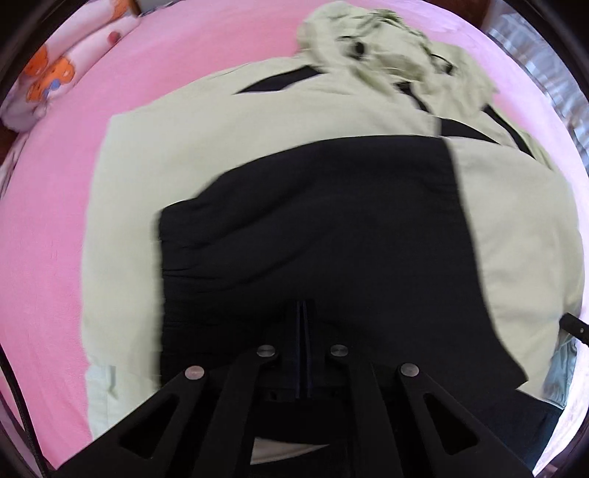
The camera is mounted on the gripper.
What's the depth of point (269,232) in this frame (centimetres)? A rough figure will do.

about 11 centimetres

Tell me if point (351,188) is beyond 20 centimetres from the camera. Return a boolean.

false

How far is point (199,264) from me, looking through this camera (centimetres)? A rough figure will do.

about 11 centimetres

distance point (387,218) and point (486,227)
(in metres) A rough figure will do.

about 0.08 metres

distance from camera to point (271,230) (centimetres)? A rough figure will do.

about 11 centimetres

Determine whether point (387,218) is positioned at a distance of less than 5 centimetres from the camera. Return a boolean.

false

